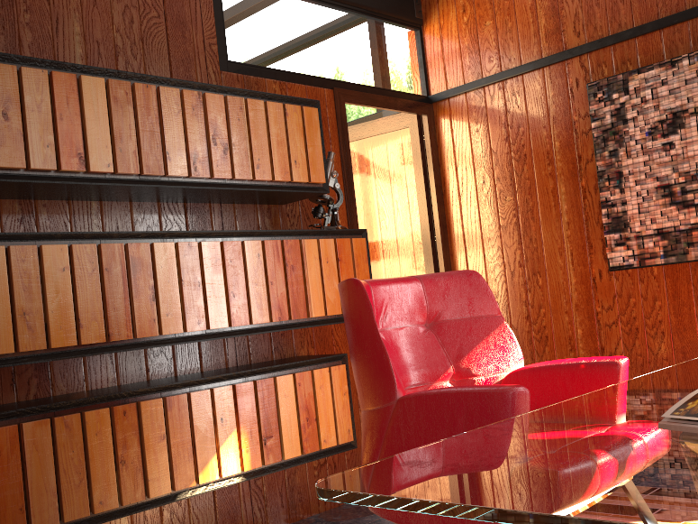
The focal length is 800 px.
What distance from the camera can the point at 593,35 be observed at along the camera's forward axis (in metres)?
3.67

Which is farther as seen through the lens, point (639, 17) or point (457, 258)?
point (457, 258)

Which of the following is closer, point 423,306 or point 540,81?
point 423,306

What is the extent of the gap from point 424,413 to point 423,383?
0.45 meters

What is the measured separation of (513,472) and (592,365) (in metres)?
1.23

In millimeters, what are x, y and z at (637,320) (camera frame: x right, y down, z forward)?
(1307, 265, 3568)

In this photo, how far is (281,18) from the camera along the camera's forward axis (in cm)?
369

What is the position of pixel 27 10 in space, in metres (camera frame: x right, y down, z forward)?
(-1.11, -0.87, 2.83)

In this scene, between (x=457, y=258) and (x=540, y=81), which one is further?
(x=457, y=258)

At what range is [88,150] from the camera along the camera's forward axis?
101 inches

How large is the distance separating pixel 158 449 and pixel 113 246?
0.67 m

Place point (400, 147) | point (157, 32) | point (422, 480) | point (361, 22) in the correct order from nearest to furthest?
point (422, 480)
point (157, 32)
point (361, 22)
point (400, 147)

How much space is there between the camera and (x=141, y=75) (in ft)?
9.07

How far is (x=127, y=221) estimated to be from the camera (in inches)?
118

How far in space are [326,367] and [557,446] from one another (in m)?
2.05

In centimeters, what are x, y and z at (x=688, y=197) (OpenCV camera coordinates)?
(143, -27, 332)

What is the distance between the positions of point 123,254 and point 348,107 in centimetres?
2561

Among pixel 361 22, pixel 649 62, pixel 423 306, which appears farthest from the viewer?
pixel 361 22

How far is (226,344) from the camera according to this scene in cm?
324

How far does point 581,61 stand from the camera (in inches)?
147

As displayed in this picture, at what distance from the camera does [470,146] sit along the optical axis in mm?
4193

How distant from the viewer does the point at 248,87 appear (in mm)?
3475

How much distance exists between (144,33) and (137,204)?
675 millimetres
